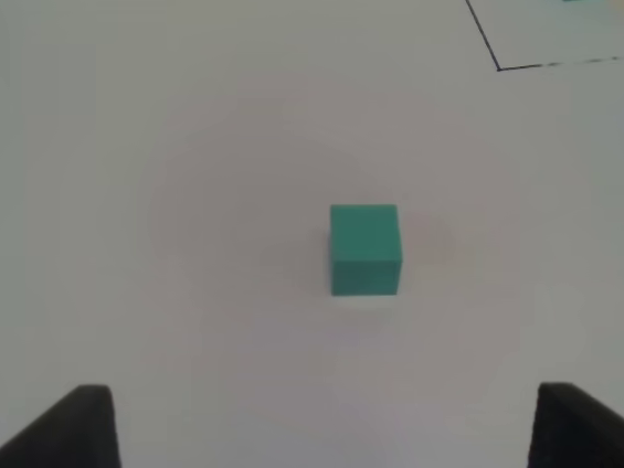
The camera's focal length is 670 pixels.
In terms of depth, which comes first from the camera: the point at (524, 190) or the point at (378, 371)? The point at (378, 371)
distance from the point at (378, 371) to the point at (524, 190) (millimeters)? 162 millimeters
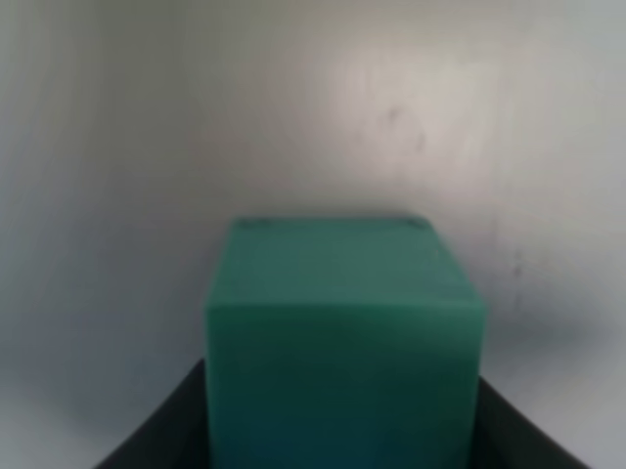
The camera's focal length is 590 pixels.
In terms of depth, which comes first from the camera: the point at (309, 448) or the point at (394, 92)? The point at (309, 448)
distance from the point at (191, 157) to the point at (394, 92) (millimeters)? 41 millimeters
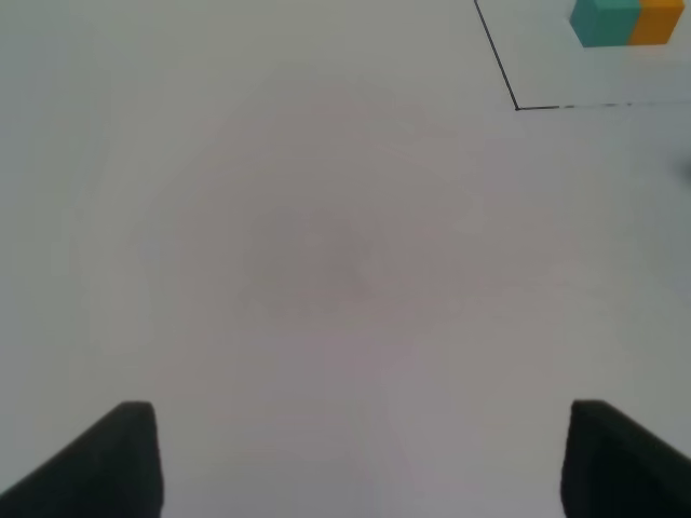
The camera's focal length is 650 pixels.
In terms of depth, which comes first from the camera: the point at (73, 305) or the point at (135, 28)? The point at (73, 305)
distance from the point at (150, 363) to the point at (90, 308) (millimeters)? 55 millimeters
